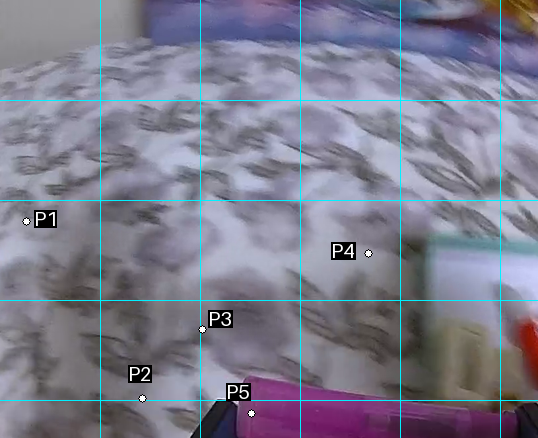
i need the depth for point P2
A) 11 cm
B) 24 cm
B

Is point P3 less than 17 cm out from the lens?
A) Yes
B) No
B

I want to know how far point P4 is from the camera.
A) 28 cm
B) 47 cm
A

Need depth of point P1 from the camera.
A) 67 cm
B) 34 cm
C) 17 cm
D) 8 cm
B

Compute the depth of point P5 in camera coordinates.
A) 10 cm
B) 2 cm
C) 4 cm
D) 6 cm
A

